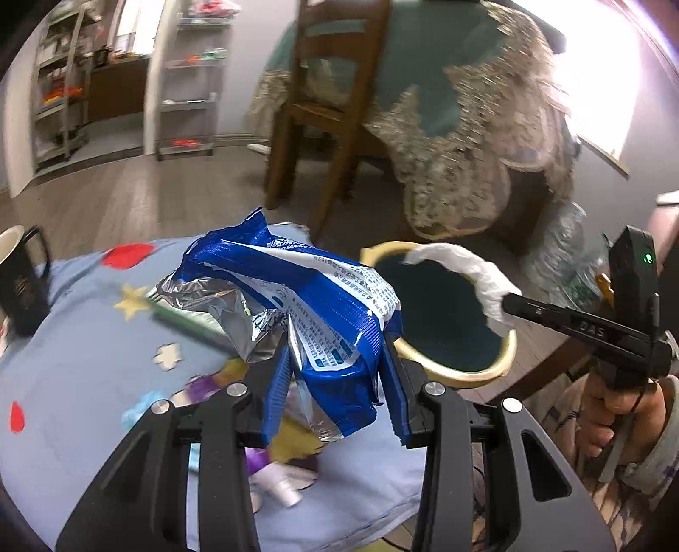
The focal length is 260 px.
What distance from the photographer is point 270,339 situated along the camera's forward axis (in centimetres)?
13.0

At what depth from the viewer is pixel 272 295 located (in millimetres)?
130

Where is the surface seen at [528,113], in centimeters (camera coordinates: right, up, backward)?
(28.3, 24.2, -24.5)

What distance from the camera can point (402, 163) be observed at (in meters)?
0.469

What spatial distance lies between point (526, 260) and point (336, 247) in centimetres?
106.2

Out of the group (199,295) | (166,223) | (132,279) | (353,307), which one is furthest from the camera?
(166,223)

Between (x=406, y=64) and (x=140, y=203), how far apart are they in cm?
100.7

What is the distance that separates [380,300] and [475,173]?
35.3 cm

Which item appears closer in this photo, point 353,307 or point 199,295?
point 353,307

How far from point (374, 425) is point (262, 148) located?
1635 millimetres

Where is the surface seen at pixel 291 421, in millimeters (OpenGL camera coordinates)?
(-40, -127, -206)

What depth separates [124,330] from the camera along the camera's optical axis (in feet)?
0.704

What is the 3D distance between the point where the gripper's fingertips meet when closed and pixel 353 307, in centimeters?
3.0

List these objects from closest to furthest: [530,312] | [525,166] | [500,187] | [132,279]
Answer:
[530,312], [132,279], [525,166], [500,187]

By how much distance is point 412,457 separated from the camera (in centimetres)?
19.6

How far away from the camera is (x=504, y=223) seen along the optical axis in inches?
52.59

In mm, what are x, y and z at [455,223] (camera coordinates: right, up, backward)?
(208, 95, -413)

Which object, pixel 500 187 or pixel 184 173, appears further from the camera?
pixel 184 173

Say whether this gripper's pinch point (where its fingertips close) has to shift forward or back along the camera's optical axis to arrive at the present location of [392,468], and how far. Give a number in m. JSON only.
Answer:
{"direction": "forward", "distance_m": 0.054}

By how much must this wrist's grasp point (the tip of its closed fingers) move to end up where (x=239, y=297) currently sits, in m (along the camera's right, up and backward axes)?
(-0.053, 0.024, -0.008)

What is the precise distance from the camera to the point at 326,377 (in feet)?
0.314

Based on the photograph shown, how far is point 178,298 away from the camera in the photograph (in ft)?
0.459

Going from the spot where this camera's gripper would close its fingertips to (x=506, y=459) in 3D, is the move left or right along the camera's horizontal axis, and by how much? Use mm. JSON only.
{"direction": "right", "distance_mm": 44}

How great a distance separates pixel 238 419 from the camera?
6.6 cm

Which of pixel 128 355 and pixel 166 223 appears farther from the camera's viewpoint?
pixel 166 223

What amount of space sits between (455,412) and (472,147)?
39.8cm

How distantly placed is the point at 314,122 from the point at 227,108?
1076 millimetres
